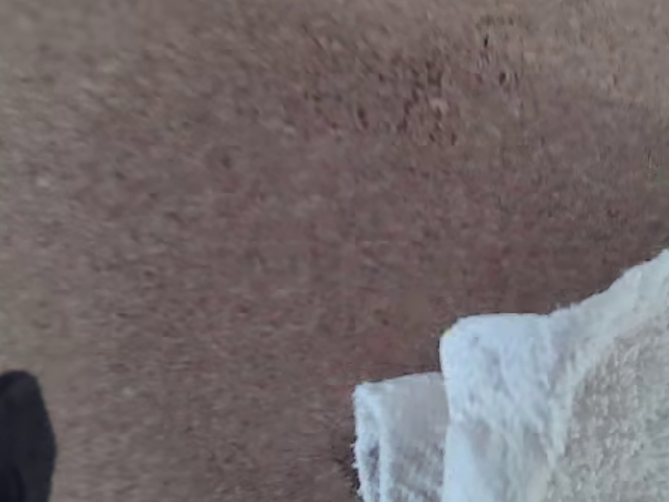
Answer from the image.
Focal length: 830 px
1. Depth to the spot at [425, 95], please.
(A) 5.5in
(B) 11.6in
A
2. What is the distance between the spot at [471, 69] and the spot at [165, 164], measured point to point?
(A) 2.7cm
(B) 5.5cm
B
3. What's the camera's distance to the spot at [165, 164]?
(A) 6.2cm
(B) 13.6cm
B
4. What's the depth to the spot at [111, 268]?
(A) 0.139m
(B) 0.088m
A
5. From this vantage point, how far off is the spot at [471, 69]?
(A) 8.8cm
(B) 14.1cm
B
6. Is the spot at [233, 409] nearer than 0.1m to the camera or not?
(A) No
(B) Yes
A
